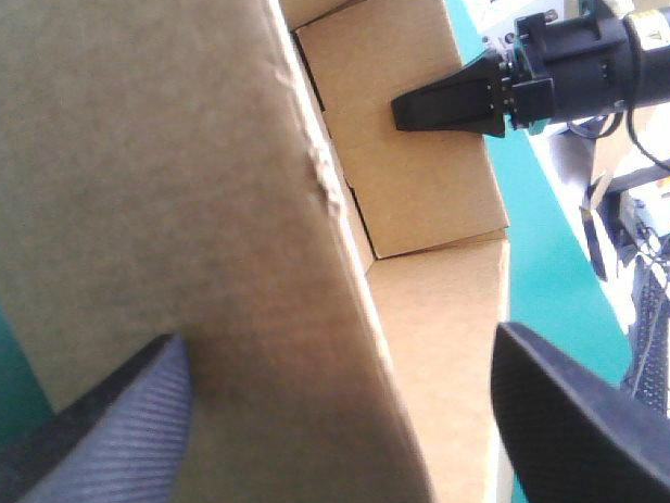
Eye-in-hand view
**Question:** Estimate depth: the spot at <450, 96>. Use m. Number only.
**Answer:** 0.352

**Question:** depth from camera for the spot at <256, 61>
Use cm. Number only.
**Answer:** 9.7

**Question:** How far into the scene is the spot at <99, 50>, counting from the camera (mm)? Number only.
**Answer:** 106

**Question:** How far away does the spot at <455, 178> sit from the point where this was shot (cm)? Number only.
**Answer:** 38.0

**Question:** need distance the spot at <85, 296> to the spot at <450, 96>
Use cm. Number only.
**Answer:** 28.6

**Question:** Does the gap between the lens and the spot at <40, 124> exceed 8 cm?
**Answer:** yes

